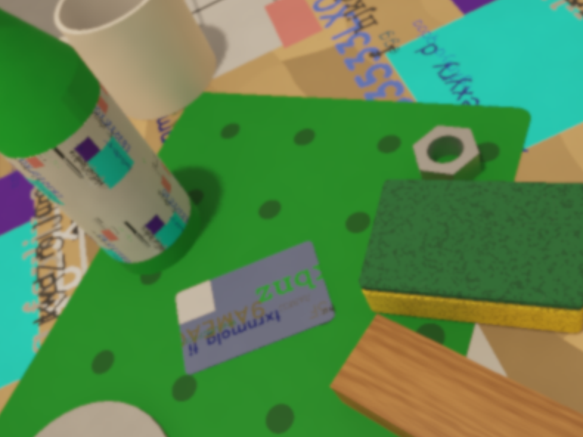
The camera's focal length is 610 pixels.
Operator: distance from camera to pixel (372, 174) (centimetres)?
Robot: approx. 36 centimeters
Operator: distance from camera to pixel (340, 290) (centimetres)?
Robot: approx. 32 centimeters
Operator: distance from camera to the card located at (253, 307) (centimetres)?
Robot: approx. 33 centimeters
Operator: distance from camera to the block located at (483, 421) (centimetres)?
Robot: approx. 24 centimeters
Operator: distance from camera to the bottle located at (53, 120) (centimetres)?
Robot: approx. 28 centimeters
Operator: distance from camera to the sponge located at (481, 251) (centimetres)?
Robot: approx. 27 centimeters
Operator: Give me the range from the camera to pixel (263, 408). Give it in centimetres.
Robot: approx. 30 centimeters
